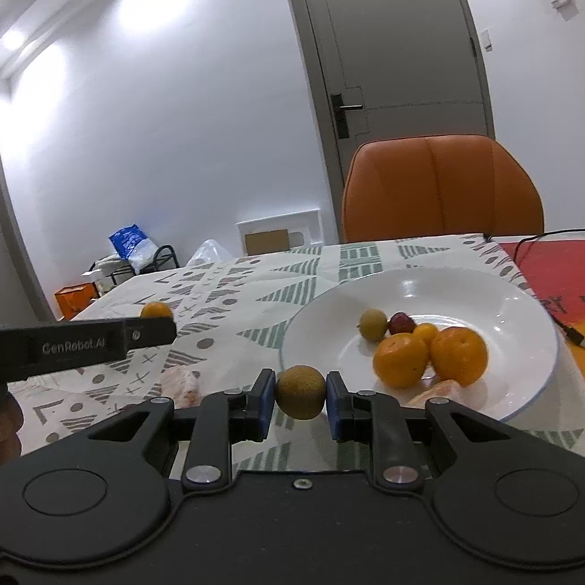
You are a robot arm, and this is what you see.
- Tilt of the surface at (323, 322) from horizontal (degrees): 41
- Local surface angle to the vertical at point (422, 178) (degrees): 19
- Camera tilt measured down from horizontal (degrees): 26
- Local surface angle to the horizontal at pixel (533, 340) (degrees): 40
